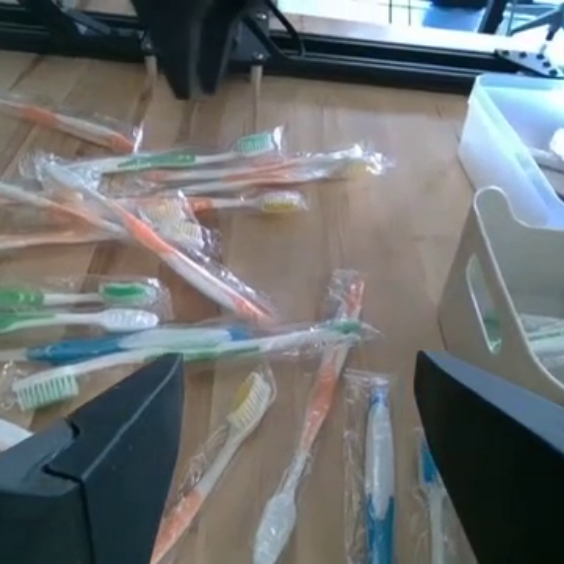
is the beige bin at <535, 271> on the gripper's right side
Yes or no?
yes
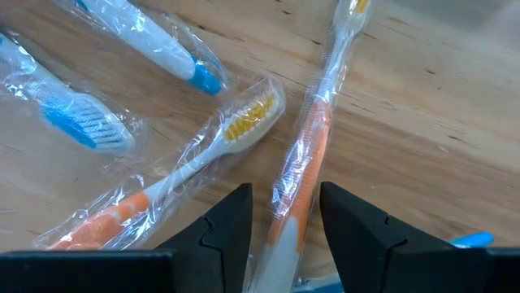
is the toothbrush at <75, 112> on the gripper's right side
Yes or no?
no
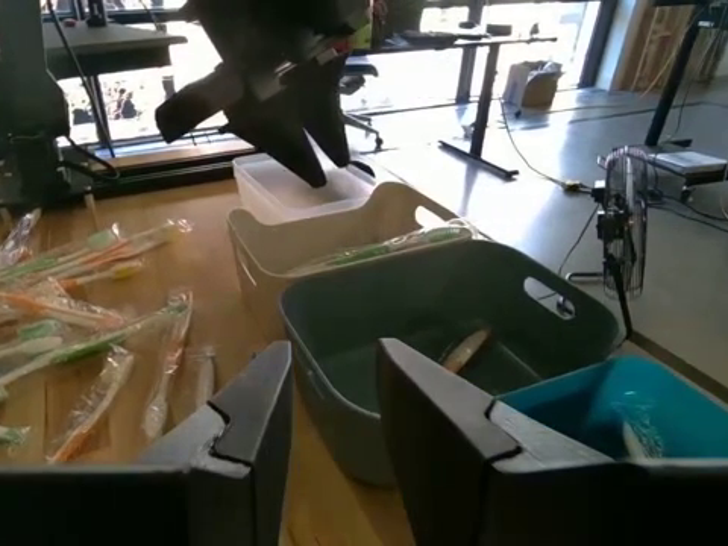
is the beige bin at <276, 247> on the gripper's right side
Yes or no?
no
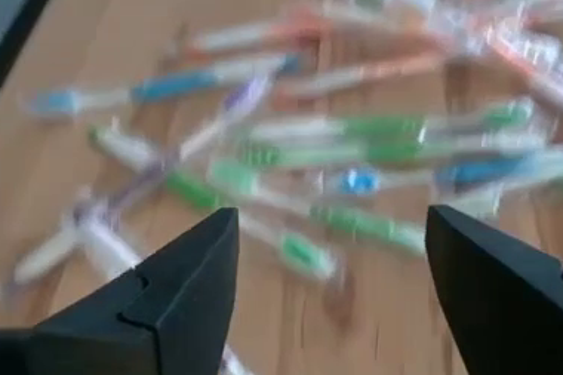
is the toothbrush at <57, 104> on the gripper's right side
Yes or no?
no
